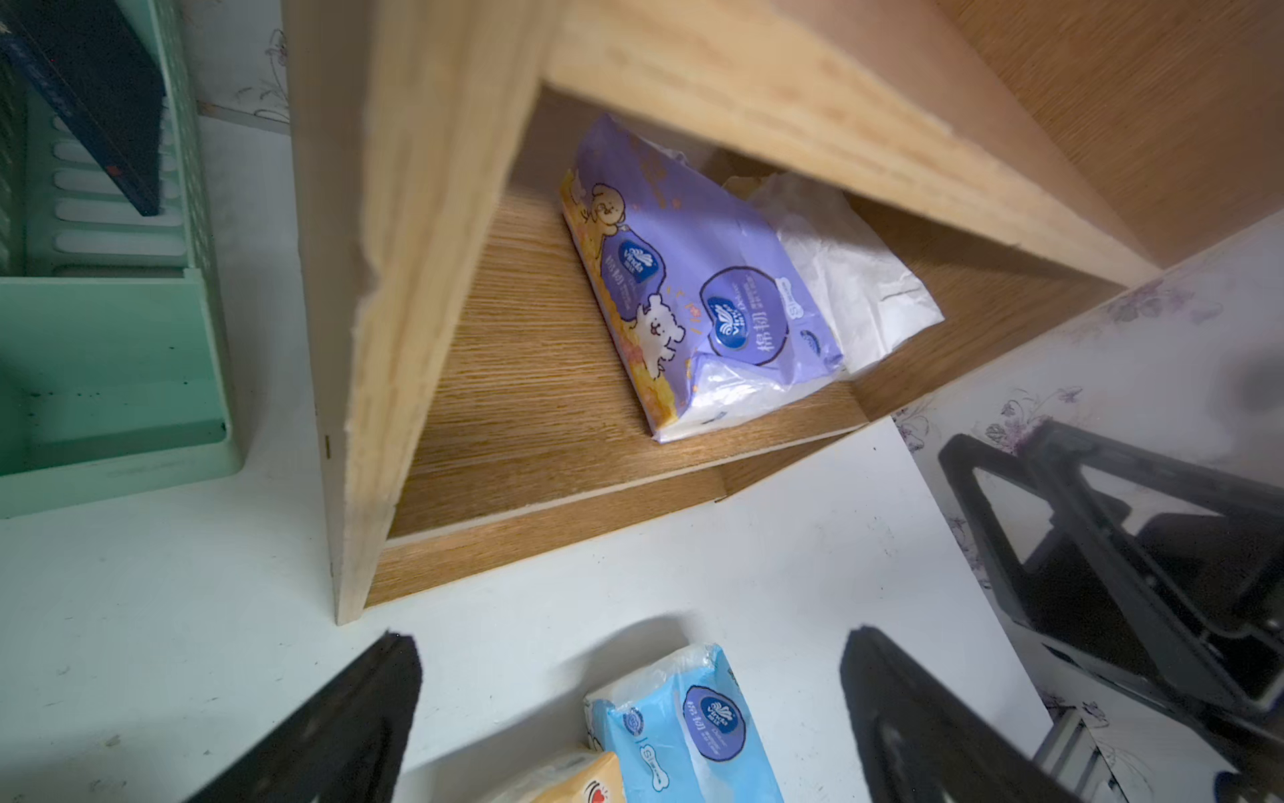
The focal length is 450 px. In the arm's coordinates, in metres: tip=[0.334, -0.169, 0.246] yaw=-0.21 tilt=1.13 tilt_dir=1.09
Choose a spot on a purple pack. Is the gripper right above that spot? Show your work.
Purple pack: at (719, 330)
Going straight down, the gripper lands at: (434, 693)
Gap right in the image ≈ 0.051 m
Gap up in the image ≈ 0.118 m
Image right, in the arm's axes = (cos(yaw), sin(yaw)) = (cos(-0.21), sin(-0.21)) = (0.978, -0.208)
Image up, in the arm's axes = (-sin(yaw), cos(yaw)) = (0.208, 0.978)
Move = gap right × image right + gap up × image up = 0.051 × (0.978, -0.208) + 0.118 × (0.208, 0.978) = (0.074, 0.105) m
Target = tip + move = (0.334, -0.169) + (0.074, 0.105) = (0.408, -0.064) m
Length of the move = √(0.074² + 0.105²) = 0.128 m
Lined up (within 0.02 m)? 0.128 ≥ 0.02, so no
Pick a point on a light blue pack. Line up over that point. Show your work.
Light blue pack: at (671, 717)
Going straight down, the gripper lands at: (434, 693)
Gap right in the image ≈ 0.140 m
Gap up in the image ≈ -0.011 m
Image right, in the arm's axes = (cos(yaw), sin(yaw)) = (cos(-0.21), sin(-0.21)) = (0.978, -0.208)
Image up, in the arm's axes = (-sin(yaw), cos(yaw)) = (0.208, 0.978)
Move = gap right × image right + gap up × image up = 0.140 × (0.978, -0.208) + (-0.011) × (0.208, 0.978) = (0.135, -0.040) m
Target = tip + move = (0.334, -0.169) + (0.135, -0.040) = (0.469, -0.209) m
Length of the move = √(0.135² + (-0.040)²) = 0.141 m
Lined up before the move (within 0.02 m)? 0.141 ≥ 0.02, so no
